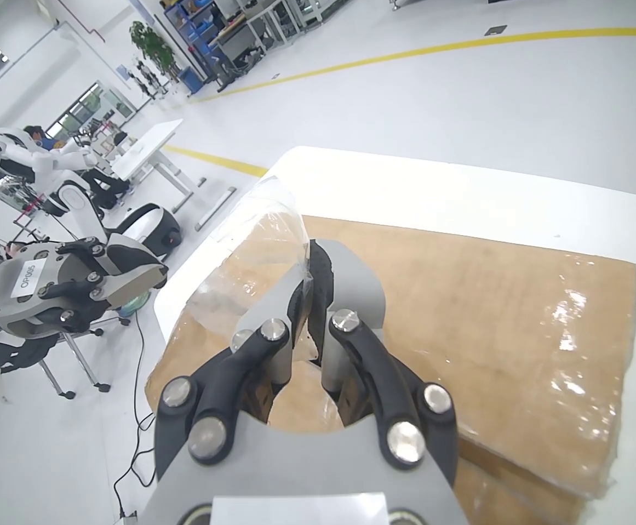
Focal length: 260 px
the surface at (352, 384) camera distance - 8 cm
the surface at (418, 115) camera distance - 154 cm
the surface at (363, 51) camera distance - 245 cm
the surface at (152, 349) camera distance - 158 cm
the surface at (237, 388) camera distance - 7 cm
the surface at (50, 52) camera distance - 462 cm
